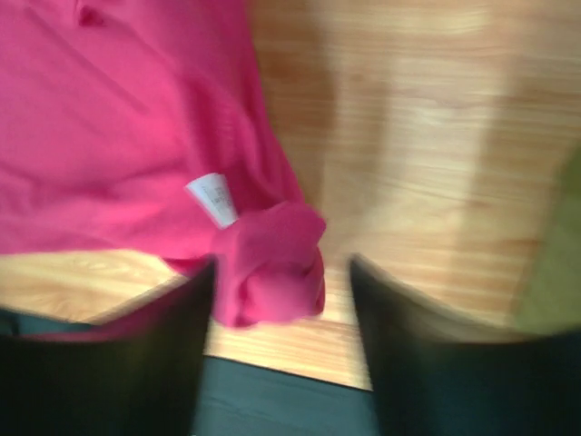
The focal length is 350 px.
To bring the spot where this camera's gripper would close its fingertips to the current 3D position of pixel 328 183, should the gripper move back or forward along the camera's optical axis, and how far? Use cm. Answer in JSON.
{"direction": "forward", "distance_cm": 10.3}

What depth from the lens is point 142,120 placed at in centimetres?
26.4

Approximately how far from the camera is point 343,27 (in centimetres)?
21.3

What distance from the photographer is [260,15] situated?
22.2 cm

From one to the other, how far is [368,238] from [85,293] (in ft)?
0.949

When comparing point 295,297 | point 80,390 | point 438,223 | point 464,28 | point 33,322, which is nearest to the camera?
point 80,390

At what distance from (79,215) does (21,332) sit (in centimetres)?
21.3

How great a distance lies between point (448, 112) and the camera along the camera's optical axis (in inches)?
8.54

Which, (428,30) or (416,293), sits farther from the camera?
(416,293)

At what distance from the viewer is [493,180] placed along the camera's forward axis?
225 mm

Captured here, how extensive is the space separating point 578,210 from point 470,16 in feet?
0.437

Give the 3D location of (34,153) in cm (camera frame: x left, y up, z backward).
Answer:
(21.9, 5.4, -30.2)

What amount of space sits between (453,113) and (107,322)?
0.218 m

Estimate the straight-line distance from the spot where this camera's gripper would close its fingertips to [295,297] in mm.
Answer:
26

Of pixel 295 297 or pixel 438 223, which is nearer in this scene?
pixel 295 297

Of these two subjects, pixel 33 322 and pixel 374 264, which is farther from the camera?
pixel 33 322

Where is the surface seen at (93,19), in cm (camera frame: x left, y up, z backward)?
(13.3, 13.7, -24.1)

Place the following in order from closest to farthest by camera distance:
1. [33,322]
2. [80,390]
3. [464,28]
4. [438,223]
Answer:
1. [80,390]
2. [464,28]
3. [438,223]
4. [33,322]

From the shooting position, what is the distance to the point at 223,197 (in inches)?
8.83

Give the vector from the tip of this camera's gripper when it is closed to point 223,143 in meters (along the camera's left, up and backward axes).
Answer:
(0.040, 0.069, -0.084)

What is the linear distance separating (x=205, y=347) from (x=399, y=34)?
20.1cm

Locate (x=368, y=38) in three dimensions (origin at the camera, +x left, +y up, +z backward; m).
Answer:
(-0.050, 0.108, -0.212)

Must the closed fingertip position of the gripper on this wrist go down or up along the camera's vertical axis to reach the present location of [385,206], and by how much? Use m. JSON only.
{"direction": "up", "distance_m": 0.027}

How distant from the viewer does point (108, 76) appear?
0.841 feet

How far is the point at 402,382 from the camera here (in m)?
0.076

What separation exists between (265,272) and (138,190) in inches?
6.26

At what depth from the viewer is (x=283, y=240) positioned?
167 mm
